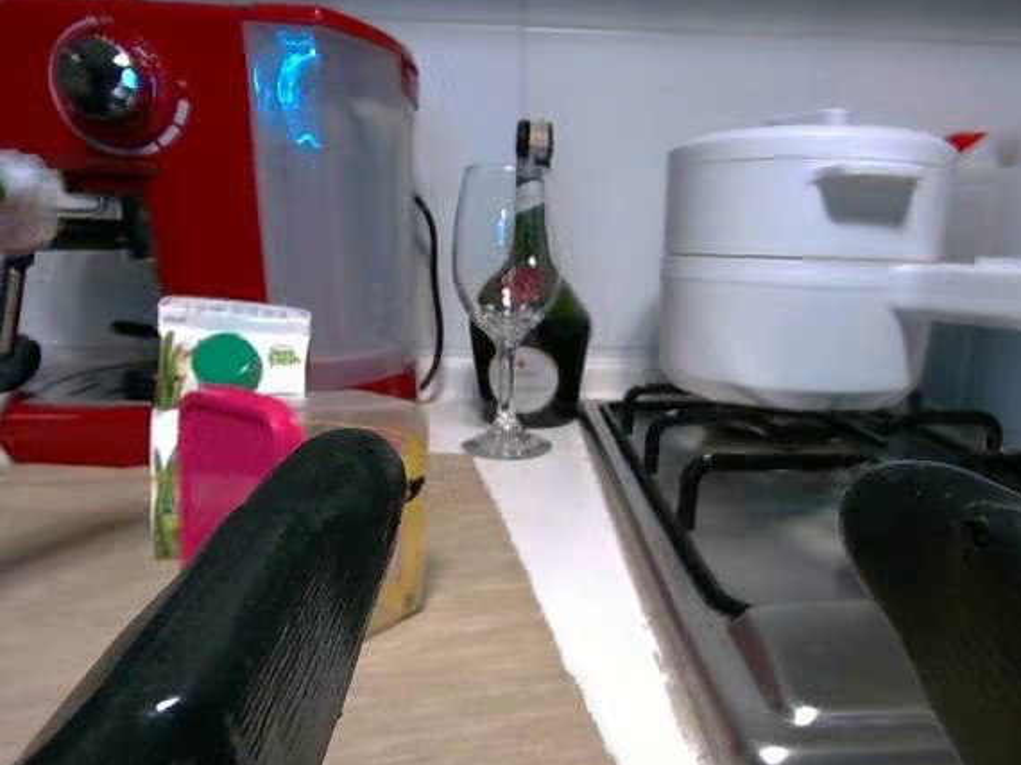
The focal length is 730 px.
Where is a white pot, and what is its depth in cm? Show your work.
Position in the image: (814, 185)
Edge pixels: (668, 180), (949, 188)
Span in pixels = sqrt((949 - 668)^2 + (188 - 180)^2) = 281 px
Actual span: about 17.4 cm
Depth = focal length * actual span / span in pixels = 730 * 17.4 / 281 = 45.2 cm
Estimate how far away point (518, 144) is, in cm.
55.6
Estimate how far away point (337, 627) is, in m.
0.078
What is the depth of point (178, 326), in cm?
32.9
